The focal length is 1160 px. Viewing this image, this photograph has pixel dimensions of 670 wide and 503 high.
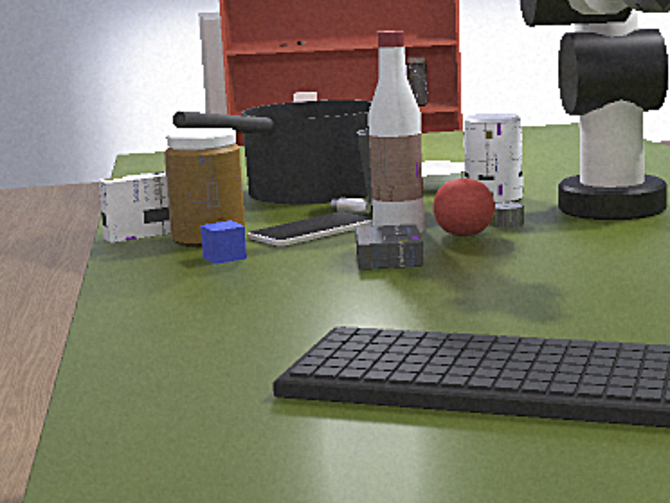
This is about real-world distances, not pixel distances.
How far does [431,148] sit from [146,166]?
473 millimetres

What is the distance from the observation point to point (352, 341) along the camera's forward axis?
91.4cm

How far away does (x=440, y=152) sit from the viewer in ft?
6.247

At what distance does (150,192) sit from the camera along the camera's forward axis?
4.537ft

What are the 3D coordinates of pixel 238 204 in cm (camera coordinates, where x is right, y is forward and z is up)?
(-11.0, 133.6, 5.4)

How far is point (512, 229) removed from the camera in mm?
1333

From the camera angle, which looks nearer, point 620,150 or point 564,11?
point 564,11

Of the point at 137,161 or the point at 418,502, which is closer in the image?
the point at 418,502

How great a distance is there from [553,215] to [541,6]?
0.909ft

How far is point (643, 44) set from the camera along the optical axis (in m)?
1.331

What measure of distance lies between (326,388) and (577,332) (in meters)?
0.242

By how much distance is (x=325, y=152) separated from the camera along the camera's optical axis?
1521 millimetres

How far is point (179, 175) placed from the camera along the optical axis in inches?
51.55

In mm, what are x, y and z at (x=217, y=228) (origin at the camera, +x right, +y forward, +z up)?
(-127, 1255, 25)

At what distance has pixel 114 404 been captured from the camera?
0.857 meters

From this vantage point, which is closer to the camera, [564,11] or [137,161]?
[564,11]

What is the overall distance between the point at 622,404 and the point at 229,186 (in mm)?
658

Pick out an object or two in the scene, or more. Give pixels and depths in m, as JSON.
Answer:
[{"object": "jar", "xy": [202, 181], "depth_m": 1.304}, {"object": "cube", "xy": [224, 242], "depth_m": 1.249}, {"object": "box", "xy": [134, 206], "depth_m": 1.377}, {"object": "pot", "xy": [296, 148], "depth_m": 1.522}]
